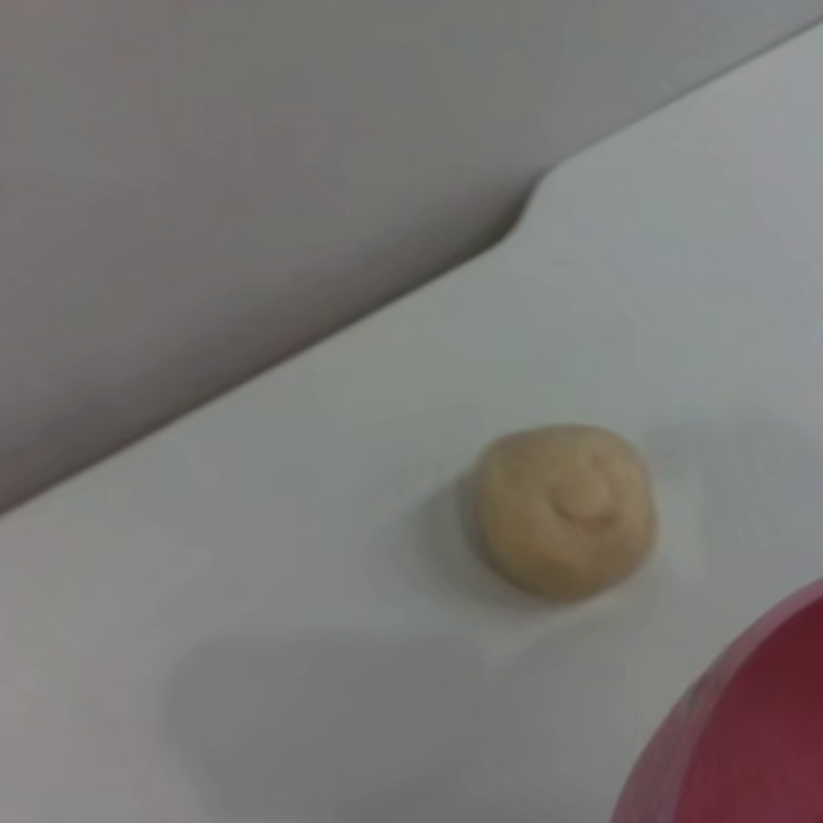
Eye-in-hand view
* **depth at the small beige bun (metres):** 0.33
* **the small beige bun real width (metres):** 0.06
